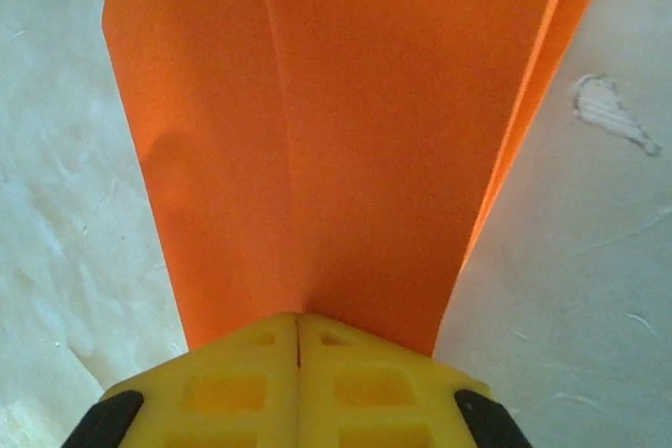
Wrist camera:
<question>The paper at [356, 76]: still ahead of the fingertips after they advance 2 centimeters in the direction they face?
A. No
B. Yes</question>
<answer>A. No</answer>
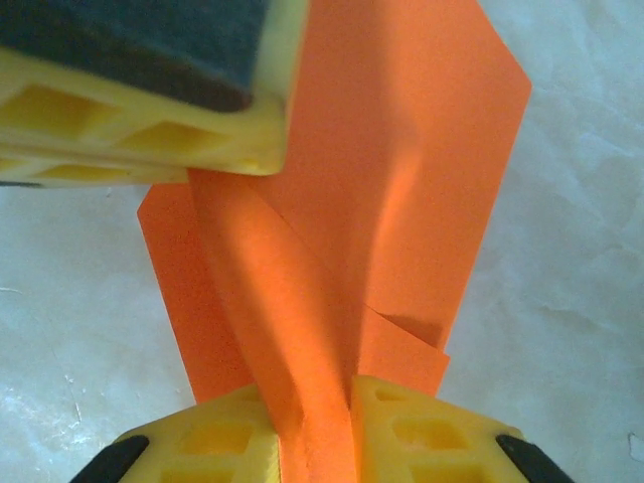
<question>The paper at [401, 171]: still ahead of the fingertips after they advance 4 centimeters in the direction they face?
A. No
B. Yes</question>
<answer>B. Yes</answer>
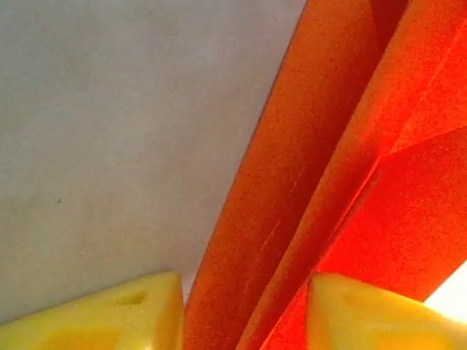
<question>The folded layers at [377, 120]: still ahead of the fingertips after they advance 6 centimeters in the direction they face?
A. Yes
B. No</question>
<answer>B. No</answer>
